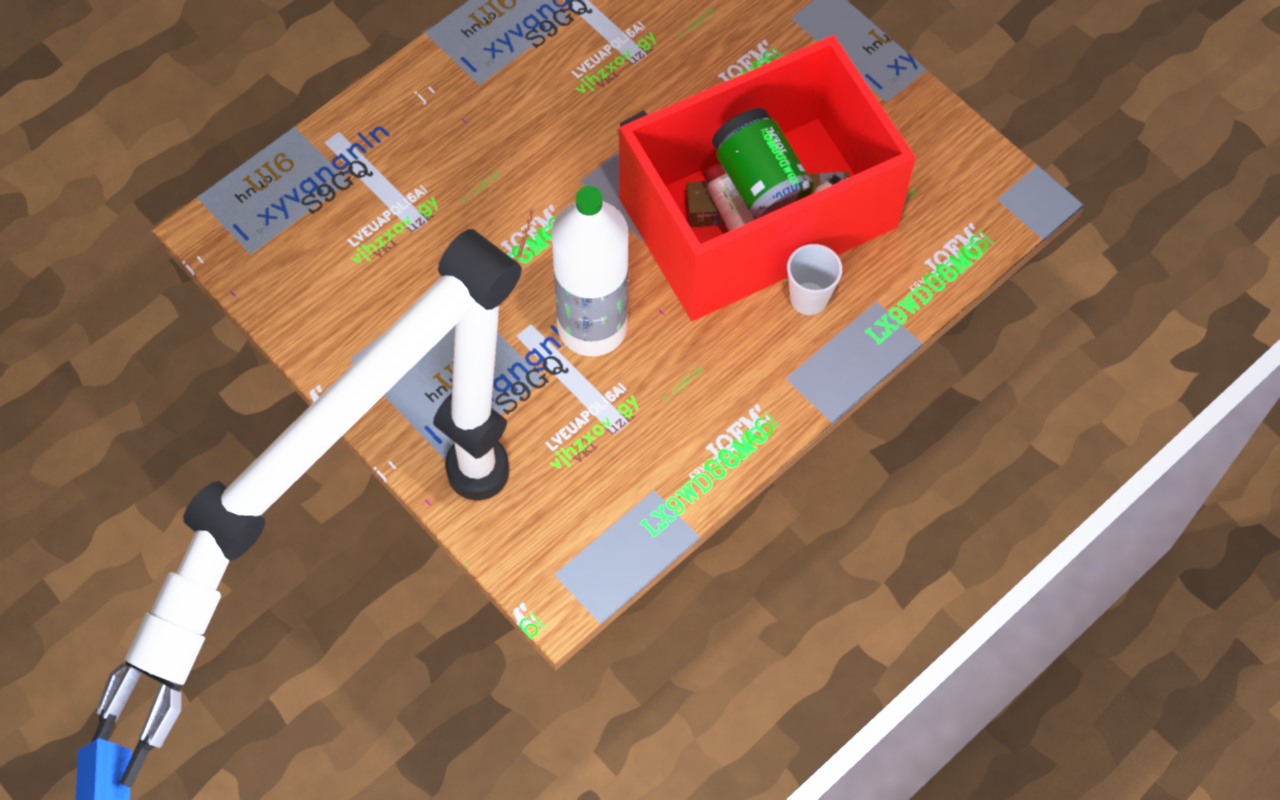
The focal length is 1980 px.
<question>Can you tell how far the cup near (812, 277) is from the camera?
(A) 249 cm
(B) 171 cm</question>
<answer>(A) 249 cm</answer>
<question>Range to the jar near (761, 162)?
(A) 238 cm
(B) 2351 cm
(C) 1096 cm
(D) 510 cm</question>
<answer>(A) 238 cm</answer>
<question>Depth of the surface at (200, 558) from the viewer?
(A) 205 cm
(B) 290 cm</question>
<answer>(A) 205 cm</answer>
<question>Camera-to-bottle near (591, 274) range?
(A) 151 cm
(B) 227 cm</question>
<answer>(B) 227 cm</answer>
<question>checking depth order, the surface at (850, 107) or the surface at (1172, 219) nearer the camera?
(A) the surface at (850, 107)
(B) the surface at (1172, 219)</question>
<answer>(A) the surface at (850, 107)</answer>
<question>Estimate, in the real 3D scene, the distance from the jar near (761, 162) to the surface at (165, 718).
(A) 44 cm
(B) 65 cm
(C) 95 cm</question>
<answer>(C) 95 cm</answer>
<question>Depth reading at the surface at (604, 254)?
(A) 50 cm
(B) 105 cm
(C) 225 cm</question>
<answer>(C) 225 cm</answer>
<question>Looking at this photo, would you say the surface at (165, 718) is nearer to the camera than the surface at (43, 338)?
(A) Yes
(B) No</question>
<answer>(A) Yes</answer>
